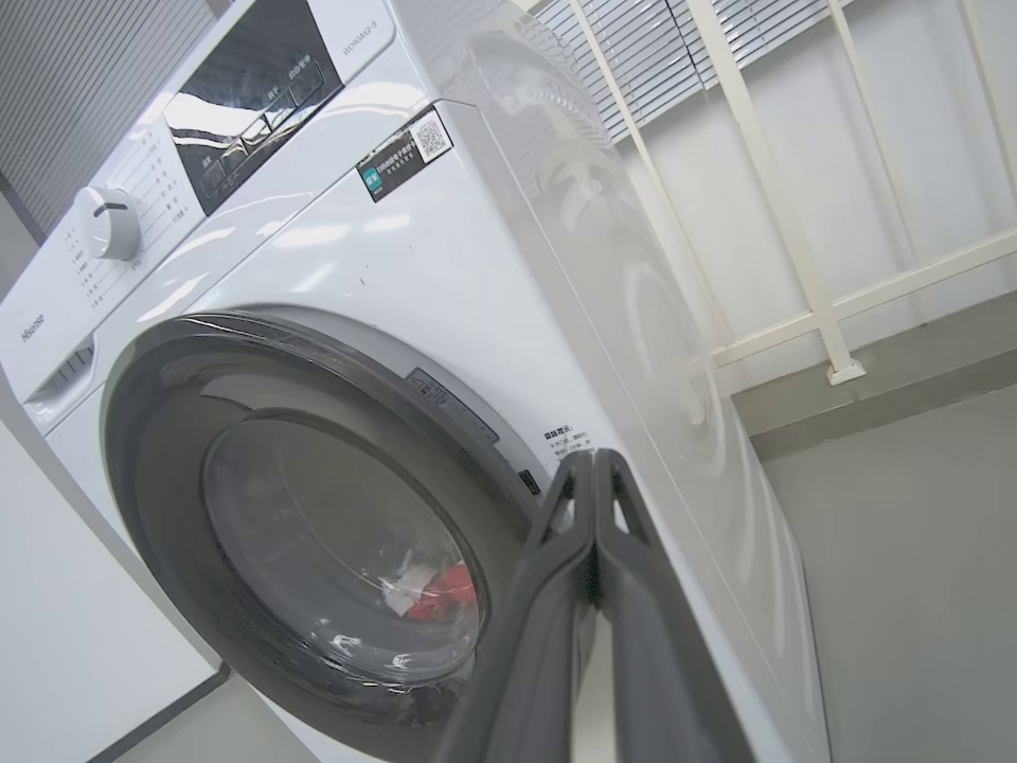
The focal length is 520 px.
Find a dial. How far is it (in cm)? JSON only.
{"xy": [107, 223], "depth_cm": 35.4}
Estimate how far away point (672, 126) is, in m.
1.194
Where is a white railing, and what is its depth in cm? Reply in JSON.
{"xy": [822, 319], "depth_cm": 118.7}
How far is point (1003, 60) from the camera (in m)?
0.965
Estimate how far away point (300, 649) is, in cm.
56.0
